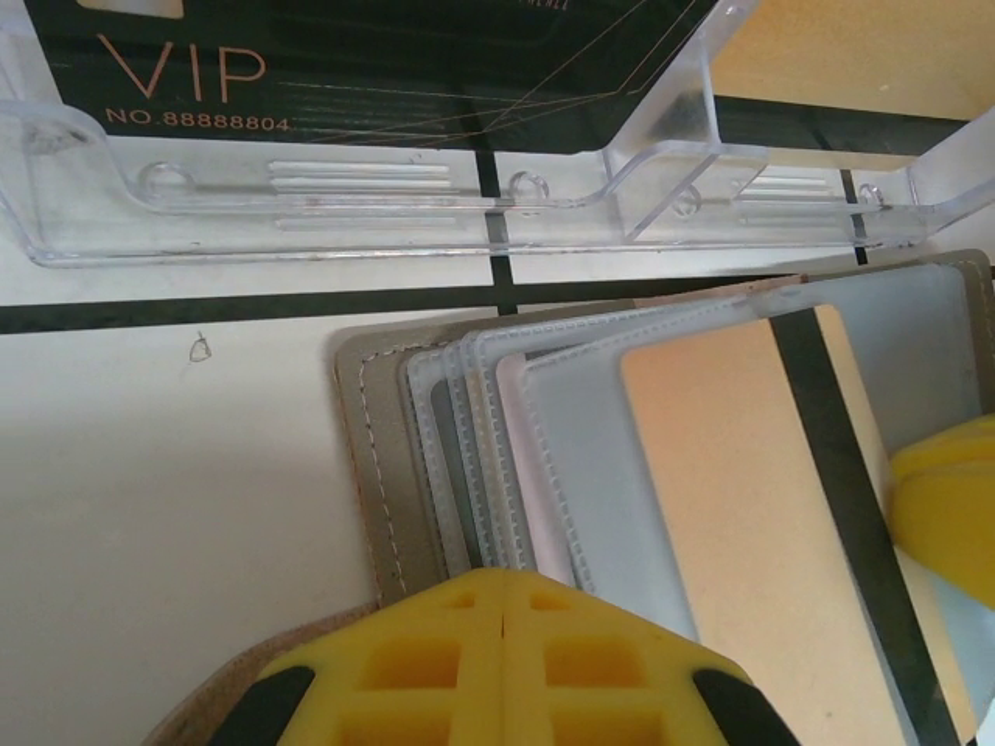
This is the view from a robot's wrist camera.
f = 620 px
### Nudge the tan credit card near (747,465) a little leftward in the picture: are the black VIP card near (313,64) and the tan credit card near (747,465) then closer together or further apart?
Closer together.

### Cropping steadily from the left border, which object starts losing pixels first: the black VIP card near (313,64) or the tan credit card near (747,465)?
The black VIP card.

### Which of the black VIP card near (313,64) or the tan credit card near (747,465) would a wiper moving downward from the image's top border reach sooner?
The black VIP card.

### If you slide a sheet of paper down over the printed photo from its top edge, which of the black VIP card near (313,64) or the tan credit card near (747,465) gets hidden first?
The black VIP card.

